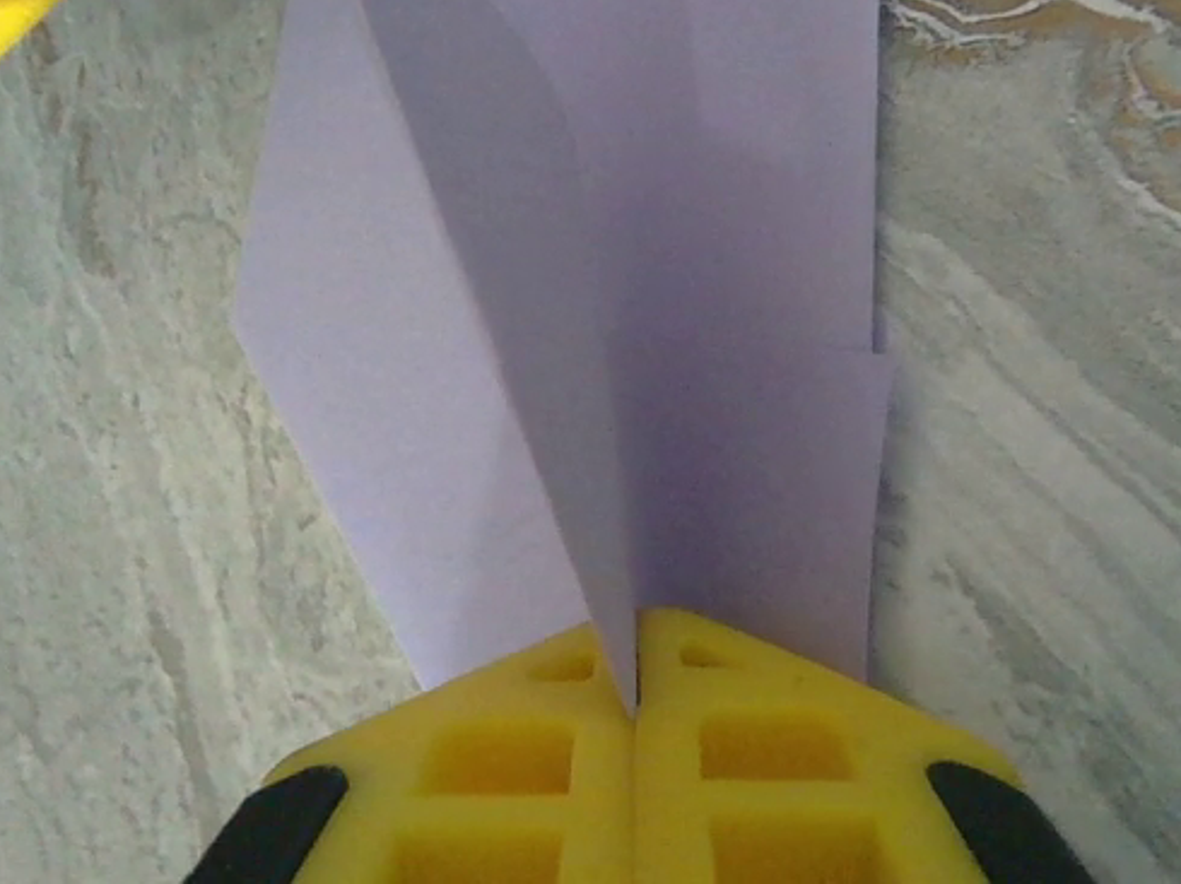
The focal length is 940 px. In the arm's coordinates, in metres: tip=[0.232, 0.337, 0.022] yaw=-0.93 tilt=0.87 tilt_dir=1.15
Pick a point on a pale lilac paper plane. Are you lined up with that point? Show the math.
Pale lilac paper plane: at (555, 295)
Spot straight below the gripper: (661, 659)
Gap right in the picture ≈ -0.012 m
Gap up in the picture ≈ 0.041 m
Picture right, in the arm's axes = (cos(yaw), sin(yaw)) = (cos(-0.93), sin(-0.93)) = (0.598, -0.802)
Picture up, in the arm's axes = (-sin(yaw), cos(yaw)) = (0.802, 0.598)
Move = gap right * picture right + gap up * picture up = -0.012 * (0.598, -0.802) + 0.041 * (0.802, 0.598) = (0.026, 0.034) m
Goal = tip + move = (0.232, 0.337) + (0.026, 0.034) = (0.258, 0.371) m
Distance to move = sqrt(0.026^2 + 0.034^2) = 0.043 m
Lined up (within 0.02 m)? 0.043 >= 0.02, so no
